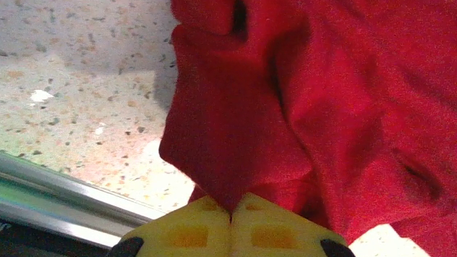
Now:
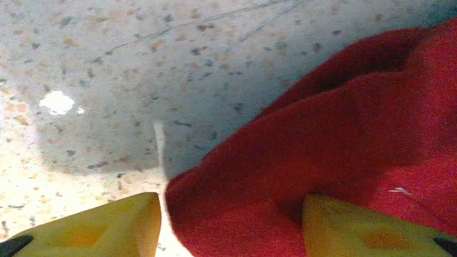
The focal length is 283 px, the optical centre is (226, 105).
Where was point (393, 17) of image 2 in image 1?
out of view
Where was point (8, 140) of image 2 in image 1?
out of view
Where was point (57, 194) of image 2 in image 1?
[131, 5]
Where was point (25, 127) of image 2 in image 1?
out of view
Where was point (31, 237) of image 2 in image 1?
on the gripper
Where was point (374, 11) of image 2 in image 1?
out of view
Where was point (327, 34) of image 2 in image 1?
out of view
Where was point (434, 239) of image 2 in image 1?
on the gripper
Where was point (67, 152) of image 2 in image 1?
out of view
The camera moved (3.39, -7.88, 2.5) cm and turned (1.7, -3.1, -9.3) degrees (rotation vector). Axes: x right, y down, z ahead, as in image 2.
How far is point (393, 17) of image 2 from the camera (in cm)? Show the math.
In image 1: out of view, so can't triangulate
Depth ≈ 10.6 cm
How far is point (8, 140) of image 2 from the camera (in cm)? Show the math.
In image 1: out of view, so can't triangulate
Depth ≈ 9.5 cm
